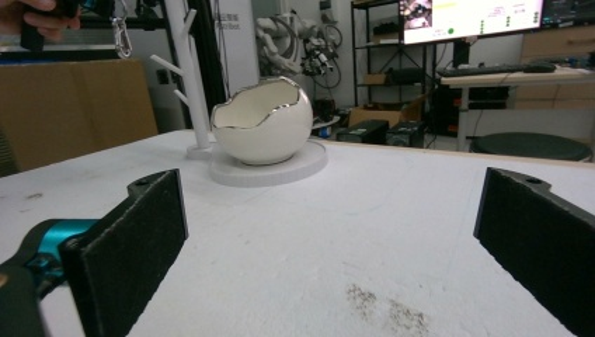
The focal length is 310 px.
What depth does the camera see the surface at x=272, y=45 at? A rough figure will do.
2.9 meters
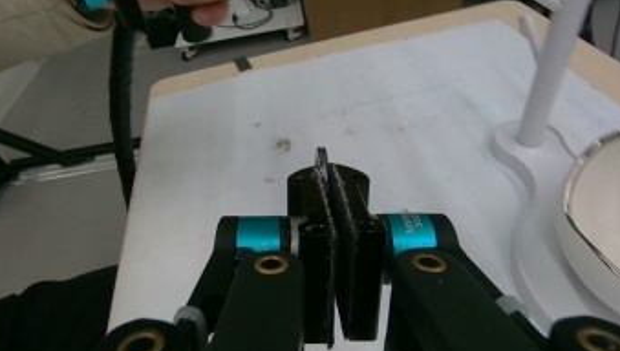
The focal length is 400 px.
What depth does the camera see the surface at x=330, y=136 at? A rough figure will do.
0.4 meters
